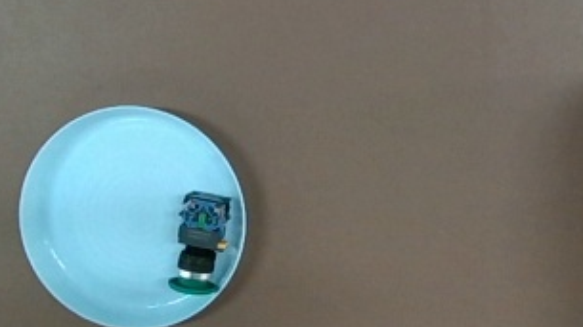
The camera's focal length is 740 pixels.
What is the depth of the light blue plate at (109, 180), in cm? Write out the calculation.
Physical span ≈ 18.5 cm
Edges: (20, 218), (245, 218)
Span in pixels = 245 − 20 = 225 px
Distance from the camera = focal length × physical span ÷ span in pixels = 740 × 18.5 ÷ 225 = 60.8 cm
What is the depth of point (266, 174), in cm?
60.9
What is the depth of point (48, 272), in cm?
60.8
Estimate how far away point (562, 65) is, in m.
0.597
